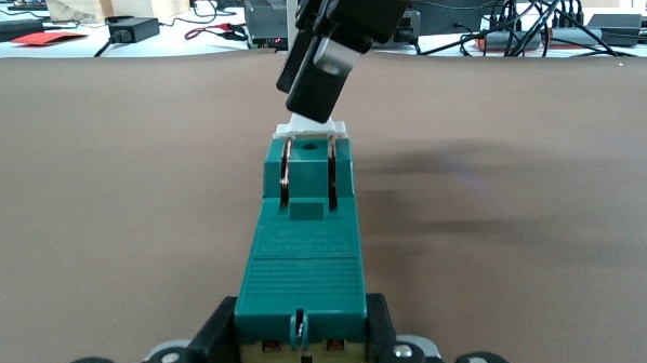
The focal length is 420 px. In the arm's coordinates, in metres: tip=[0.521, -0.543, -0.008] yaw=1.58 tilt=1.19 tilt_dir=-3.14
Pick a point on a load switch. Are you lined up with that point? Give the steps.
Load switch: at (306, 241)
Where the gripper would land if lowered vertically: (303, 317)
Gap right in the picture ≈ 0.001 m
Gap up in the picture ≈ 0.011 m
Picture right, in the arm's axes = (cos(yaw), sin(yaw)) = (cos(1.58), sin(1.58)) = (-0.009, 1.000)
Picture up, in the arm's axes = (-sin(yaw), cos(yaw)) = (-1.000, -0.009)
Move = gap right · picture right + gap up · picture up = 0.001 · (-0.009, 1.000) + 0.011 · (-1.000, -0.009) = (-0.011, 0.001) m
Goal = tip + move = (0.521, -0.543) + (-0.011, 0.001) = (0.510, -0.542) m
Distance to move = √((-0.011)² + 0.001²) = 0.011 m
Lined up (within 0.02 m)? 0.011 < 0.02, so yes
